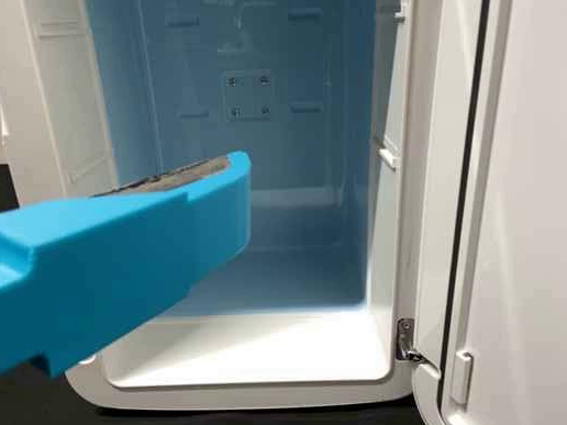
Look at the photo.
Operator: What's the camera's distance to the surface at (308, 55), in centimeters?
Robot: 34.7 cm
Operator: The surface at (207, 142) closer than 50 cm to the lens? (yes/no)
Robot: Yes
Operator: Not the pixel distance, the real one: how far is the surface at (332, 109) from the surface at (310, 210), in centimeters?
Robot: 8.5 cm
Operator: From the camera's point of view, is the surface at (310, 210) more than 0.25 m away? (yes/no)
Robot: Yes
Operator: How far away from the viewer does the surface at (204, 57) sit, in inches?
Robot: 13.6 in
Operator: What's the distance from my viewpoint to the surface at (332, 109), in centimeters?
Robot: 36.2 cm
